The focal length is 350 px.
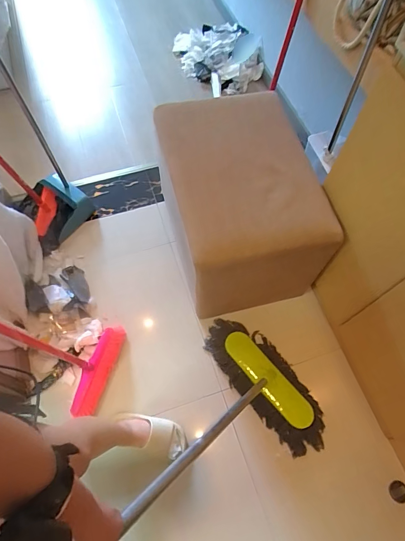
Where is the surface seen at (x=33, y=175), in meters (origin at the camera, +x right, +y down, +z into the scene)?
(-0.806, -0.452, 1.656)

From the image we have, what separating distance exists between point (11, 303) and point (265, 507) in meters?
1.025

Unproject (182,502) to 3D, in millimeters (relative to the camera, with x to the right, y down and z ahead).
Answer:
(-62, 723, 1086)

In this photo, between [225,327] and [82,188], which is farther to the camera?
[82,188]

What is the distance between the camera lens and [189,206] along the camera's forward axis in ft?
3.388

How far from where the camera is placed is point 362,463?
111.0 cm

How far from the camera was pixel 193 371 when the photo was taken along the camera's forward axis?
1.215 m

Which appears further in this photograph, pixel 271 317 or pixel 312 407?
pixel 271 317

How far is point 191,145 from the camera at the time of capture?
1.143 meters

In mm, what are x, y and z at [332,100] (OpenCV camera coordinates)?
(547, -713, 1465)

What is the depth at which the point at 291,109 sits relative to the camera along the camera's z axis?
5.316 ft

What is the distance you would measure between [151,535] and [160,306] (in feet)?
2.316

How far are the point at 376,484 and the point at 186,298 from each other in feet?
2.775

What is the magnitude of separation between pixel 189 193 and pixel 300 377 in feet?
2.386

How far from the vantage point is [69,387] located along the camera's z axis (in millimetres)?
1165

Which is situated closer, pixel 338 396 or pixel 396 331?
pixel 396 331

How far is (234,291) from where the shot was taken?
113.6 cm

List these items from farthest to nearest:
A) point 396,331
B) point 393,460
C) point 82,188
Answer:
point 82,188 → point 393,460 → point 396,331

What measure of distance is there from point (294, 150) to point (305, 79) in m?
0.650

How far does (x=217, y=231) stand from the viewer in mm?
1000

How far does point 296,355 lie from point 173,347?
443mm

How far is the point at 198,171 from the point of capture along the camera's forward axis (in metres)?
1.075

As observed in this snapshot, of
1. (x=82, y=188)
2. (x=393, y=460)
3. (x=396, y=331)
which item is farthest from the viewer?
(x=82, y=188)
